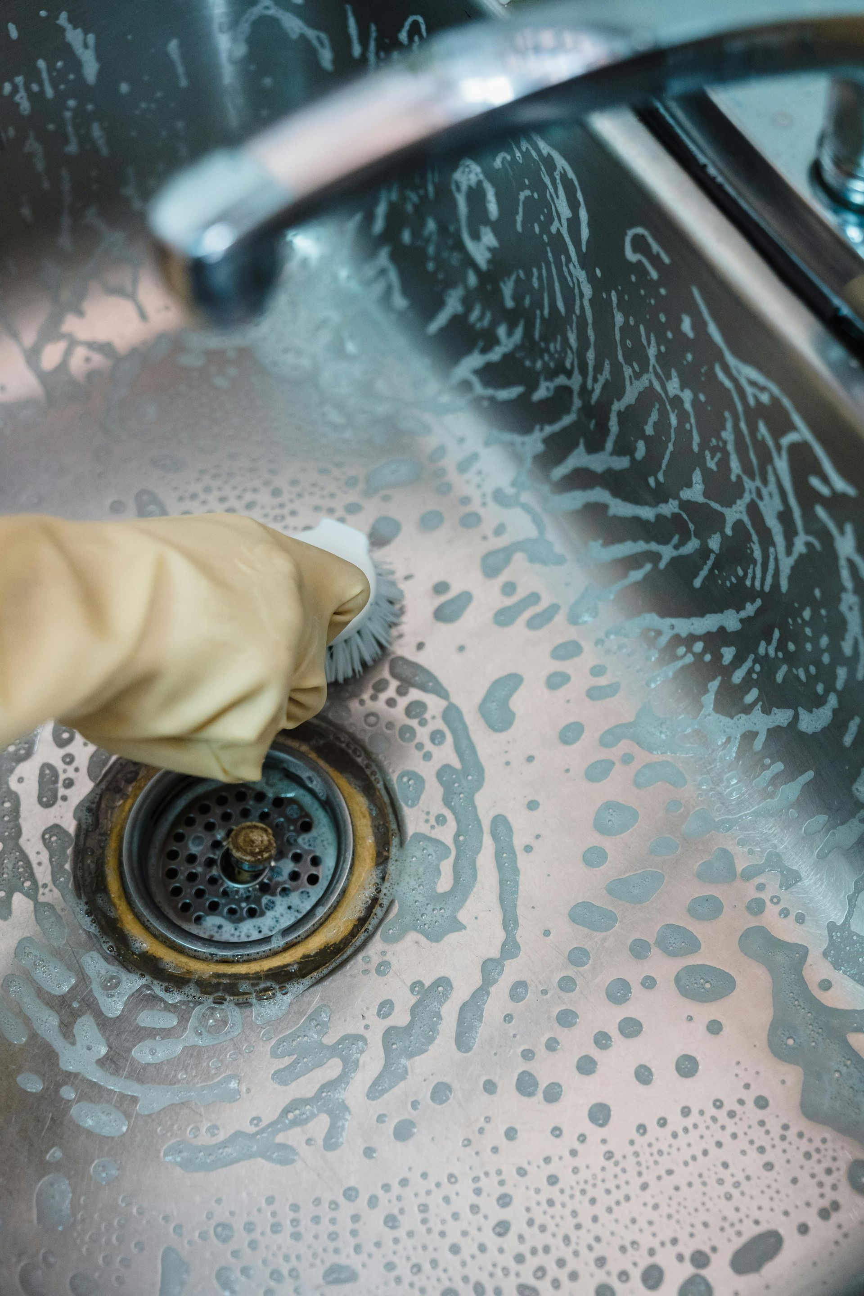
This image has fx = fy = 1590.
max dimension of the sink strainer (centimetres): 11.1
